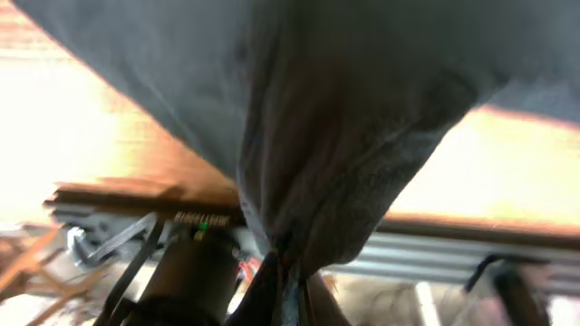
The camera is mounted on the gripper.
Tell me how far into the scene the spot at (222,132) sits, measured from the camera. Roughly is fine. Around 8 inches
What is the direct line distance between the spot at (364,33) and the spot at (255,100)? Roughly is fine. Around 3 inches
The spot at (537,186) is less than 17 inches from camera, true? Reply YES or NO. YES
How far off is the spot at (160,15) from the spot at (222,132)? Roughly is fine. Around 3 inches
Can you estimate how far the spot at (537,186) is from the spot at (166,87)? Roughly is fine. Around 10 inches
